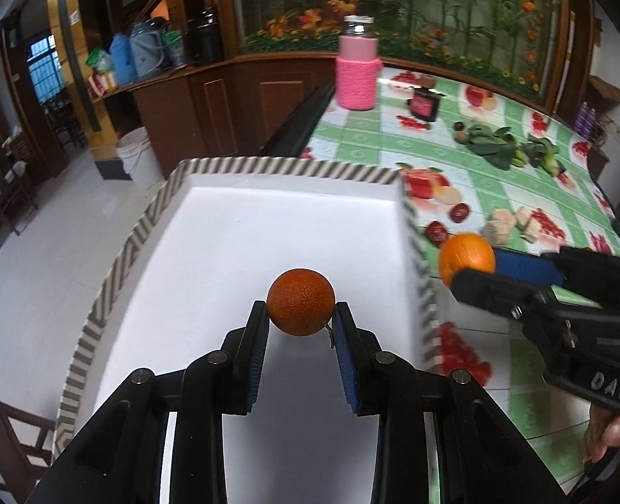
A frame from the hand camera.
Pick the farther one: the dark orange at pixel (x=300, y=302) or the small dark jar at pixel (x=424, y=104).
the small dark jar
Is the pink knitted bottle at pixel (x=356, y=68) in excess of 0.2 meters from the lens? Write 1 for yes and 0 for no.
1
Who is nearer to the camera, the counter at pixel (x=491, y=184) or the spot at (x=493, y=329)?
the spot at (x=493, y=329)
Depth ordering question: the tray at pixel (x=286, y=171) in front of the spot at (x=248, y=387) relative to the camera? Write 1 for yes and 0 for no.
0
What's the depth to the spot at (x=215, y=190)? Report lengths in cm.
25.0 centimeters
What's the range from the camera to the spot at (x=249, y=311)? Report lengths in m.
0.176 meters
